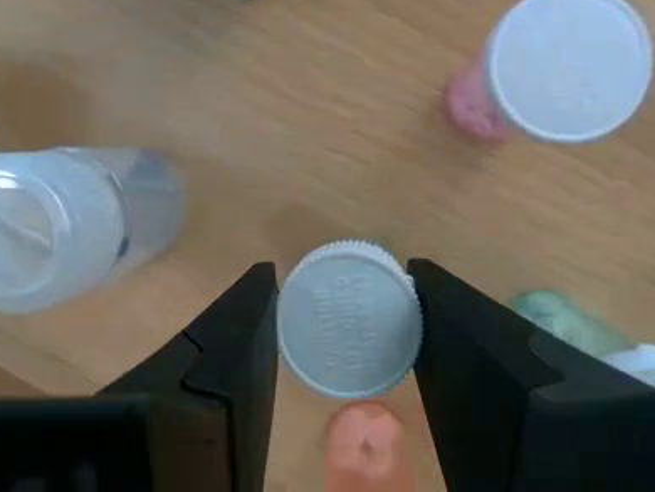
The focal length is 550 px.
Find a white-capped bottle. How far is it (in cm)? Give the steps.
Location: (350, 318)
Edges: (350, 240), (350, 397)
Span in pixels = 397 - 240 = 157 px
Physical span ≈ 2.7 cm
Distance = focal length * physical span / span in pixels = 550 * 2.7 / 157 = 9.5 cm
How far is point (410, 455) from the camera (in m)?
0.160
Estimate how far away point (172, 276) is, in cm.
16.6
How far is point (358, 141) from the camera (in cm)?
15.8
